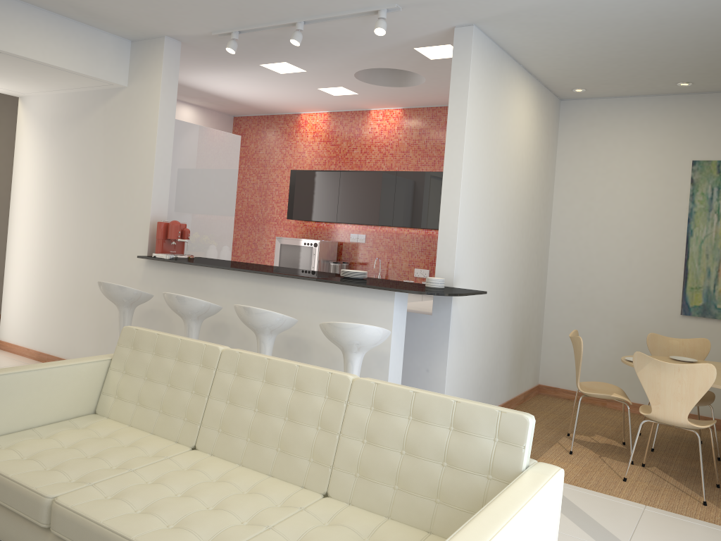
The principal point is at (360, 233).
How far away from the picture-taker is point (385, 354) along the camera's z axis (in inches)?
167

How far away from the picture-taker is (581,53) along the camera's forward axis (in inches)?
204

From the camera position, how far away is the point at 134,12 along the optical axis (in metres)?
5.03

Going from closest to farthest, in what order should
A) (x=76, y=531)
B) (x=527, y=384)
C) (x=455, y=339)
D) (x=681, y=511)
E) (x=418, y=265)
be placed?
(x=76, y=531), (x=681, y=511), (x=455, y=339), (x=527, y=384), (x=418, y=265)

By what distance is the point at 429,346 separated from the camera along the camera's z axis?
4750mm

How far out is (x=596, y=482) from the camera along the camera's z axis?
13.9 ft

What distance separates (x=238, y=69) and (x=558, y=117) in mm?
3457

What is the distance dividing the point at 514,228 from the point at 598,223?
1.31 metres

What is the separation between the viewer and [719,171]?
5920 mm

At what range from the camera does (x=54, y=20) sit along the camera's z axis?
521 cm

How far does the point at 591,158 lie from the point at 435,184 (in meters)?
1.70

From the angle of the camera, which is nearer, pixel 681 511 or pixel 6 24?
pixel 681 511

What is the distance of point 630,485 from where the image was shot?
13.9ft

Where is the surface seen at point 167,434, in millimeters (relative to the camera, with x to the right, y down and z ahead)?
(-961, 1004, 3112)

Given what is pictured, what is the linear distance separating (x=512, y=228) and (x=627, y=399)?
1.72m

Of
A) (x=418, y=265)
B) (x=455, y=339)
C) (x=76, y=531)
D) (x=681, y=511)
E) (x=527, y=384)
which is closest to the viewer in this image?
(x=76, y=531)

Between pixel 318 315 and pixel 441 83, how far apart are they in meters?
3.13

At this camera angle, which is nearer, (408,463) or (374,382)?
(408,463)

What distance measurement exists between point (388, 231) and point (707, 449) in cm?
410

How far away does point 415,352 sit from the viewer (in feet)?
15.8

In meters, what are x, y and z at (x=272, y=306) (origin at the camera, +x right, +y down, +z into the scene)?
(-0.67, 0.55, 4.78)

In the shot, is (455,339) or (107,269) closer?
(455,339)

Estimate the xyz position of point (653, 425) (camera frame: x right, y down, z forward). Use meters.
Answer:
(2.15, 1.41, 4.58)
